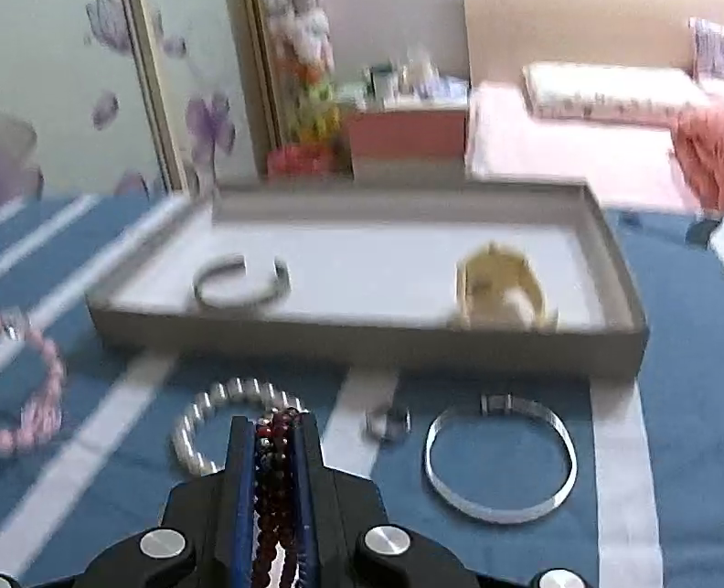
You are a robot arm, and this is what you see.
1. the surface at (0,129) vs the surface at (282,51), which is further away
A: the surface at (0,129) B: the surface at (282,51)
B
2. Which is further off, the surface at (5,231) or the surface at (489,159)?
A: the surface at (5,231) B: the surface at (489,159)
B
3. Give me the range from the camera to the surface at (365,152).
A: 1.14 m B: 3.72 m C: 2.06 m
C
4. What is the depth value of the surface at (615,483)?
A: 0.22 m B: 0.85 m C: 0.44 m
A
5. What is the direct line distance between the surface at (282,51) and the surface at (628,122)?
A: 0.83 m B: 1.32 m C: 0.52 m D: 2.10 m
B
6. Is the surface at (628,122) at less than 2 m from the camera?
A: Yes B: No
A
